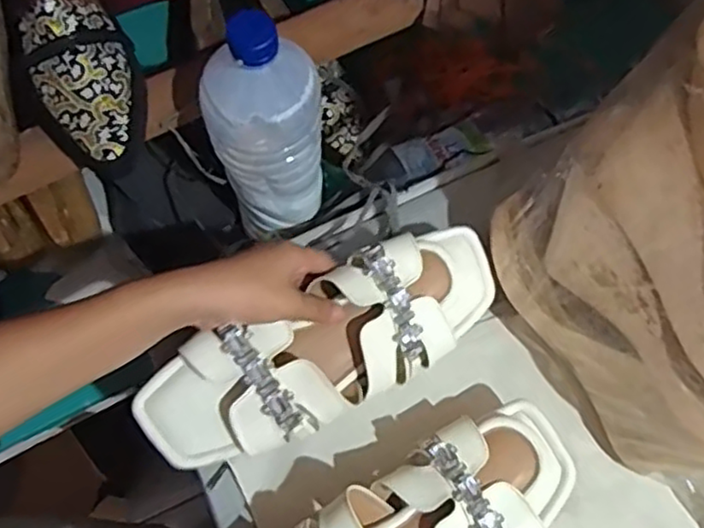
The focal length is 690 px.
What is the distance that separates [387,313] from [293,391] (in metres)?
0.08

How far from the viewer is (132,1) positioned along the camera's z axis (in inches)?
29.16

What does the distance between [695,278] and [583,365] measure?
0.395 ft

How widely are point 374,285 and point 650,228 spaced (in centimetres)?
17.8

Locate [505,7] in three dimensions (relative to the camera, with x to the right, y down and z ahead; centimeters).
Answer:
(12.6, -21.2, 57.0)

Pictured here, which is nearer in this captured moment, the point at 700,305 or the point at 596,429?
the point at 700,305

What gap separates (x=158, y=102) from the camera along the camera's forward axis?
53.0cm

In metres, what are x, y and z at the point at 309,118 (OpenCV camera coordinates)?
(-0.030, -0.105, 0.493)

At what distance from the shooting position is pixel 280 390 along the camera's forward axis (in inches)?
17.96

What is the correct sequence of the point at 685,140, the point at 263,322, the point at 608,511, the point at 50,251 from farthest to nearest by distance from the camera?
the point at 50,251 → the point at 608,511 → the point at 263,322 → the point at 685,140

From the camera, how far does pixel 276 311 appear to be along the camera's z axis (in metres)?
0.45

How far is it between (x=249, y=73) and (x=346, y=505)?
0.29m

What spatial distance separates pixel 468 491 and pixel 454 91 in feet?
1.51

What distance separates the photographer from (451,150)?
657 mm

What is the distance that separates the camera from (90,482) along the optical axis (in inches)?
39.96

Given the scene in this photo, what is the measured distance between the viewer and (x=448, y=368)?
20.85 inches

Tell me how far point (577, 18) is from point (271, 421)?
598mm

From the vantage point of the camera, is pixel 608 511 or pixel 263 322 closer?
pixel 263 322

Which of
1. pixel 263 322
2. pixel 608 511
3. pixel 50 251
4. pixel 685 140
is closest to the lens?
pixel 685 140

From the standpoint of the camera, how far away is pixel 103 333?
40.7cm

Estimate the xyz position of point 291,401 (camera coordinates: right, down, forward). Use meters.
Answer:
(-0.040, 0.092, 0.457)

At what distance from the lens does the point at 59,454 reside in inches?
39.19

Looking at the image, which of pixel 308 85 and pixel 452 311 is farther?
pixel 452 311
